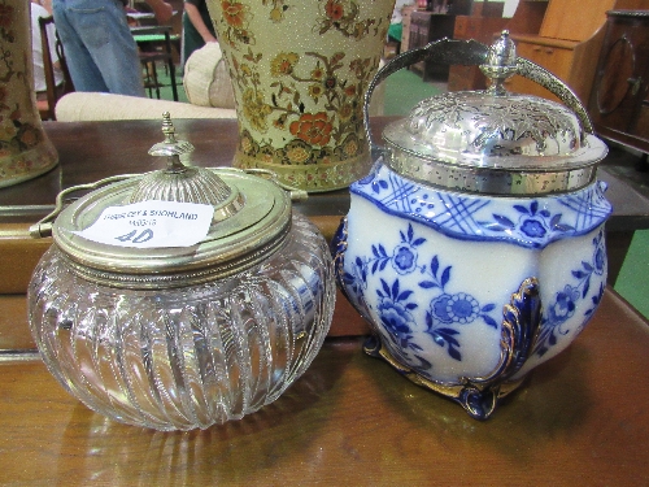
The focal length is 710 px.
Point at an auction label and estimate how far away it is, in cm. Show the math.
Position in the image: (151, 225)
Endpoints: (74, 233), (210, 221)
Span in pixels = sqrt((210 - 74)^2 + (233 - 221)^2) = 137 px
Actual span ≈ 6.8 cm
Depth = focal length * actual span / span in pixels = 710 * 6.8 / 137 = 35.2 cm
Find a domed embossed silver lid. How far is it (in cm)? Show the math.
Position in the image: (495, 138)
Endpoints: (383, 135), (604, 146)
Span in pixels = sqrt((604 - 383)^2 + (146 - 135)^2) = 221 px
Actual span ≈ 11.4 cm
Depth = focal length * actual span / span in pixels = 710 * 11.4 / 221 = 36.6 cm
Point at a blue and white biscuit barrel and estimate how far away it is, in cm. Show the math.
Position in the image: (478, 233)
Endpoints: (449, 396), (506, 35)
Span in pixels = sqrt((506 - 449)^2 + (396 - 35)^2) = 365 px
Actual span ≈ 19.1 cm
Depth = focal length * actual span / span in pixels = 710 * 19.1 / 365 = 37.2 cm
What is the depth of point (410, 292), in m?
0.380
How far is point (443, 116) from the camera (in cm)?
37.4
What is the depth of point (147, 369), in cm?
36.4
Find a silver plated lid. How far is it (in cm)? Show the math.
Position in the image: (199, 262)
Endpoints: (33, 231), (290, 208)
Span in pixels = sqrt((290 - 33)^2 + (231 - 208)^2) = 258 px
Actual span ≈ 13.2 cm
Depth = focal length * actual span / span in pixels = 710 * 13.2 / 258 = 36.3 cm
